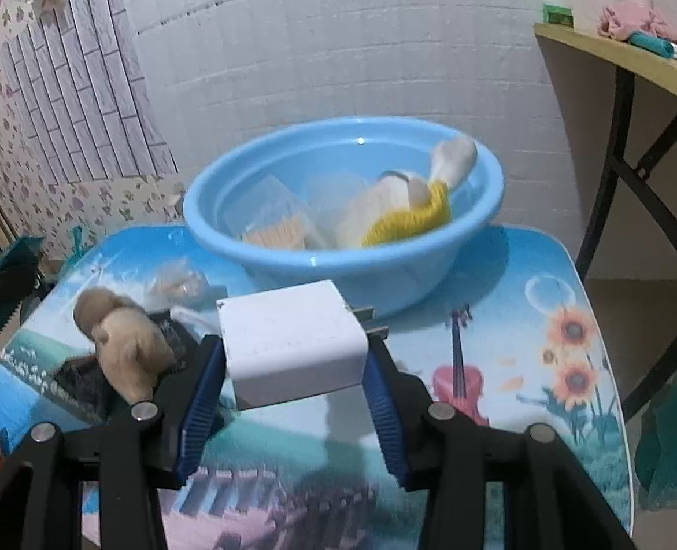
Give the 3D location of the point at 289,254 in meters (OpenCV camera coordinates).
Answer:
(-0.026, -0.011, 0.188)

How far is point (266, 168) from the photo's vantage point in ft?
1.17

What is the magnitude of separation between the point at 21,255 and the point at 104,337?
0.07 m

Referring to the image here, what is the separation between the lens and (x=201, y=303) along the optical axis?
1.020 ft

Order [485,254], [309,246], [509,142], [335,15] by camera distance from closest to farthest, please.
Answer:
[309,246] → [485,254] → [335,15] → [509,142]

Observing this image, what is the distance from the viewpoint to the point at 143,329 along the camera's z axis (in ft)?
0.65

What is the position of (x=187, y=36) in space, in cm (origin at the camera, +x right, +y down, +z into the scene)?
(-32.3, -53.4, 60.9)

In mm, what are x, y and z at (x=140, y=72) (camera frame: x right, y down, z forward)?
(-481, -502, 675)

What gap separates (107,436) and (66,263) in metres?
1.32

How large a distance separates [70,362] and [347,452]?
21.0cm

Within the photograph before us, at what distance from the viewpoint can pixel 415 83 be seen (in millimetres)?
632

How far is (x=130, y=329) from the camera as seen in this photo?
7.63 inches

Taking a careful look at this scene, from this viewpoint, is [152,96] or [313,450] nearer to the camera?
[313,450]

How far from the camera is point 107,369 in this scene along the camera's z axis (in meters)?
0.18

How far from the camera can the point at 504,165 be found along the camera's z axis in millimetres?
712

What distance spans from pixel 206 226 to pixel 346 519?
200 millimetres

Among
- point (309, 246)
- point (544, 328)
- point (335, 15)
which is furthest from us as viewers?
point (335, 15)

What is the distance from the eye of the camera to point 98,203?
100.1cm

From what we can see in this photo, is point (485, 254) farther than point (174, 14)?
No

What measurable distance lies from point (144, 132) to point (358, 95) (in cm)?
58.0

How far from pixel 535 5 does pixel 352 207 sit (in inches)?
25.63

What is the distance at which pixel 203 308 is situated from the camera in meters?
0.31

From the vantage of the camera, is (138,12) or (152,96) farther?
(152,96)
